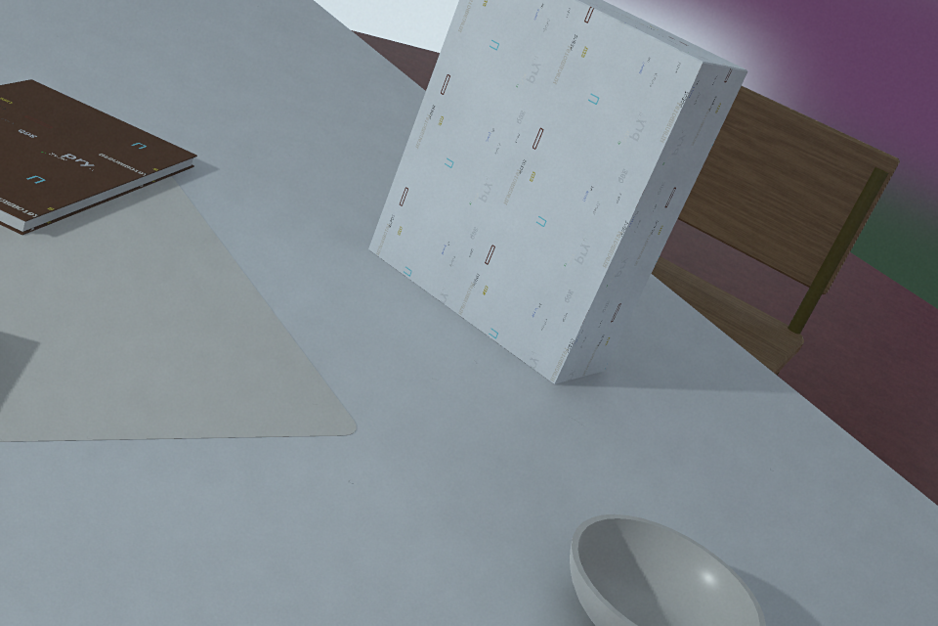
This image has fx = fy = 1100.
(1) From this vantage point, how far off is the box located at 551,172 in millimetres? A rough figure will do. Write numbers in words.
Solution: Six hundred fifty-eight millimetres.
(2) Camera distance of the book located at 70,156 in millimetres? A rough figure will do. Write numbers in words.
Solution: Six hundred eighty-five millimetres.
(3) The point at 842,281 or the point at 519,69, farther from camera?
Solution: The point at 842,281.
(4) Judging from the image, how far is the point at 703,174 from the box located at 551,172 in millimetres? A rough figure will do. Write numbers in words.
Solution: One thousand six hundred sixty-four millimetres.
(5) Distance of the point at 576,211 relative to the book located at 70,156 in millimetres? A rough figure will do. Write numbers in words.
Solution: Three hundred seventeen millimetres.
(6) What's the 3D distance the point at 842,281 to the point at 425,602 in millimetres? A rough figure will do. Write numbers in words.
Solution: Four thousand five hundred eighty-seven millimetres.
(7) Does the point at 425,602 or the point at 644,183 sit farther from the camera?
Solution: The point at 644,183.
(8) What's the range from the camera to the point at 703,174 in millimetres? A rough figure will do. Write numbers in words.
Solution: Two thousand two hundred fifty-three millimetres.
